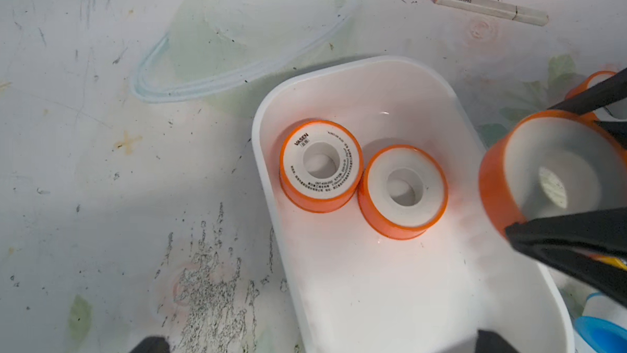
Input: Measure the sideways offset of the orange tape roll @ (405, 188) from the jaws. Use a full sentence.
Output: Measured left/right from the fingertips, the orange tape roll @ (405, 188) sits 7.4 centimeters right.
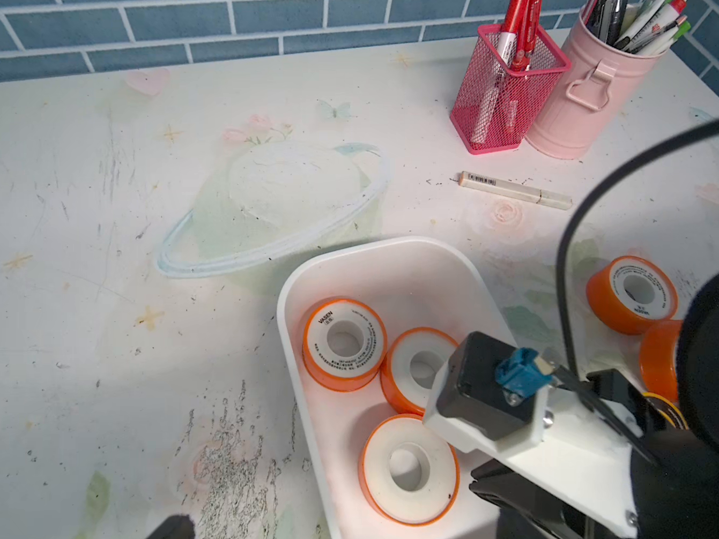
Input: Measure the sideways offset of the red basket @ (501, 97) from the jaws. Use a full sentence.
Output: Measured left/right from the fingertips, the red basket @ (501, 97) sits 17.3 centimeters right.
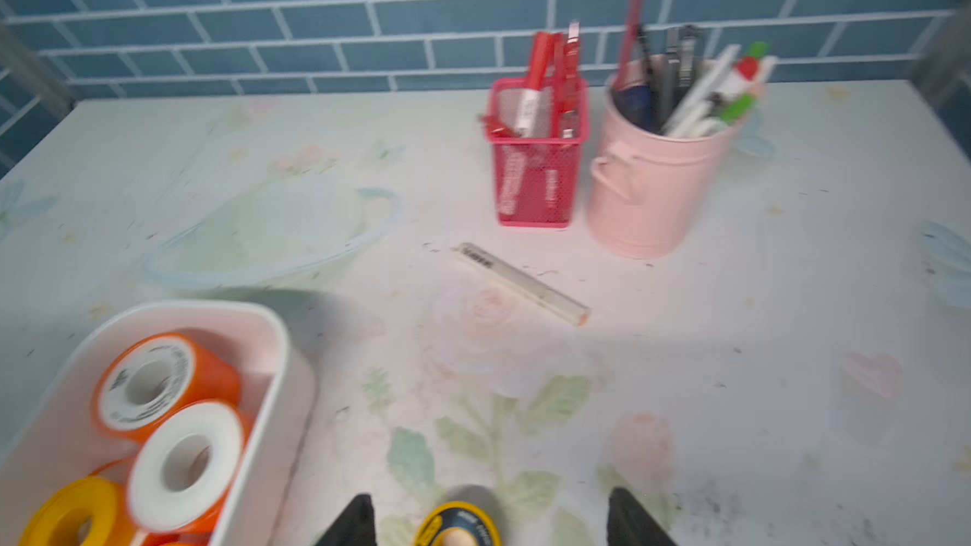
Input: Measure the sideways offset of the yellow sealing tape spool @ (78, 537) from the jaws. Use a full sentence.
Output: Measured left/right from the fingertips, the yellow sealing tape spool @ (78, 537) sits 26.0 centimeters left.
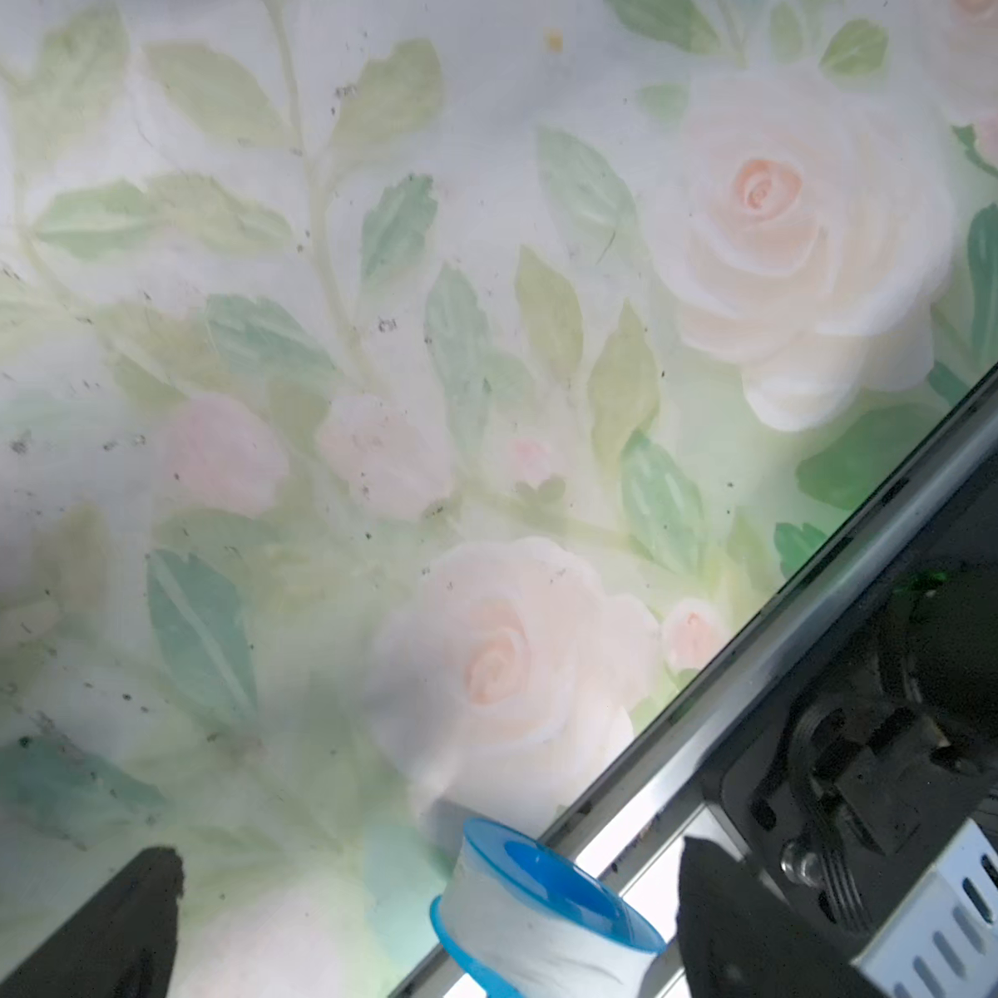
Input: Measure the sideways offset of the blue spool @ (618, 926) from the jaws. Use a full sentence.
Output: Measured left/right from the fingertips, the blue spool @ (618, 926) sits 4.6 centimeters right.
